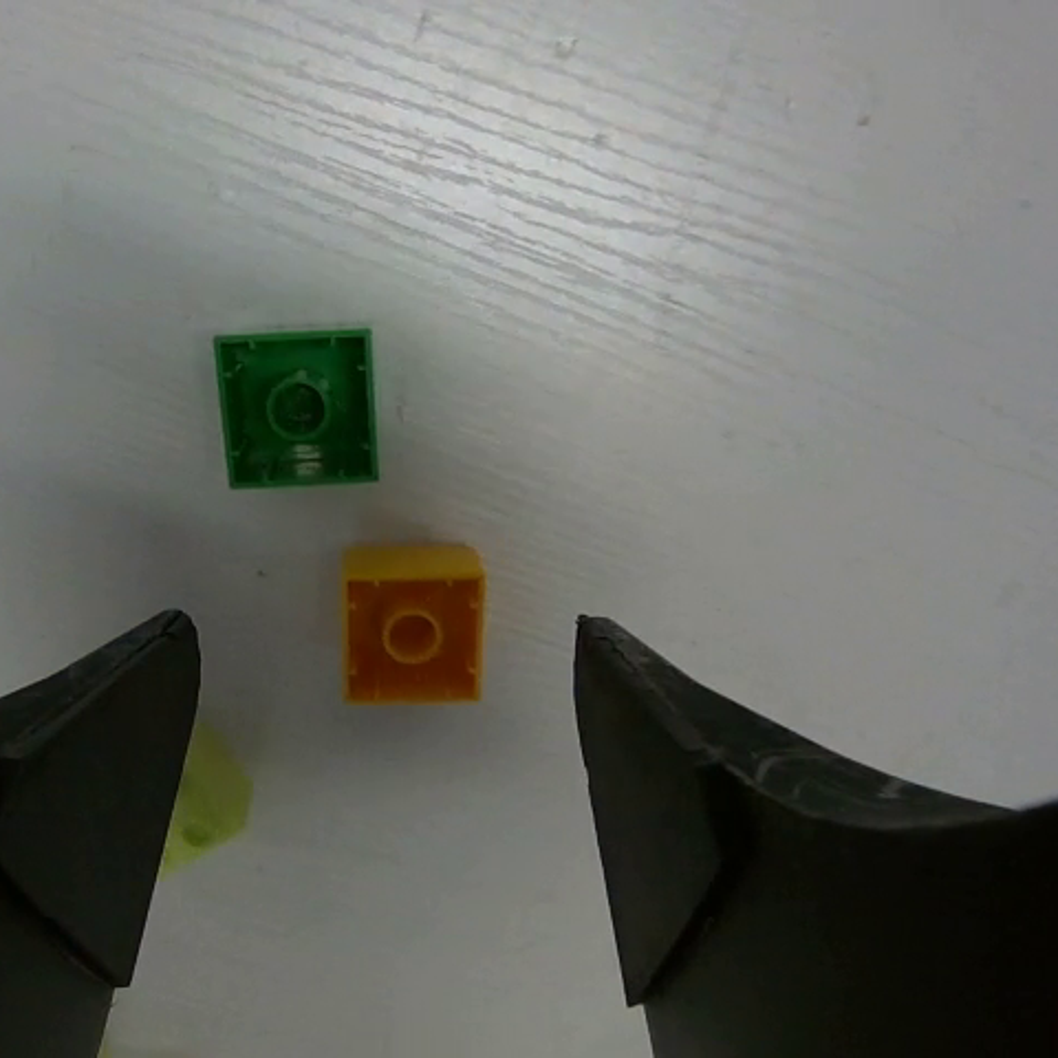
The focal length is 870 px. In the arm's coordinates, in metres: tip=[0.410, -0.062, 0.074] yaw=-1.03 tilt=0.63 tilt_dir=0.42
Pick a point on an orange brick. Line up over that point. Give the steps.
Orange brick: pixel (413, 600)
Going straight down, the gripper lands at: (373, 561)
Error right in the picture ≈ 0.010 m
Error up in the picture ≈ -0.009 m
Picture right, in the arm's axes = (cos(yaw), sin(yaw)) = (cos(-1.03), sin(-1.03)) = (0.515, -0.857)
Picture up, in the arm's axes = (-sin(yaw), cos(yaw)) = (0.857, 0.515)
Move = error right × picture right + error up × picture up = 0.010 × (0.515, -0.857) + (-0.009) × (0.857, 0.515) = (-0.003, -0.013) m
Goal = tip + move = (0.410, -0.062) + (-0.003, -0.013) = (0.407, -0.075) m
Distance to move = √((-0.003)² + (-0.013)²) = 0.013 m
Lined up before moving (within 0.02 m)? 0.013 < 0.02, so yes
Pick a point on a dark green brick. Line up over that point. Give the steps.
Dark green brick: pixel (294, 391)
Going straight down, the gripper lands at: (373, 561)
Error right in the picture ≈ -0.016 m
Error up in the picture ≈ 0.038 m
Picture right, in the arm's axes = (cos(yaw), sin(yaw)) = (cos(-1.03), sin(-1.03)) = (0.515, -0.857)
Picture up, in the arm's axes = (-sin(yaw), cos(yaw)) = (0.857, 0.515)
Move = error right × picture right + error up × picture up = -0.016 × (0.515, -0.857) + 0.038 × (0.857, 0.515) = (0.024, 0.033) m
Goal = tip + move = (0.410, -0.062) + (0.024, 0.033) = (0.434, -0.029) m
Distance to move = √(0.024² + 0.033²) = 0.041 m
Lined up before moving (within 0.02 m)? 0.041 ≥ 0.02, so no
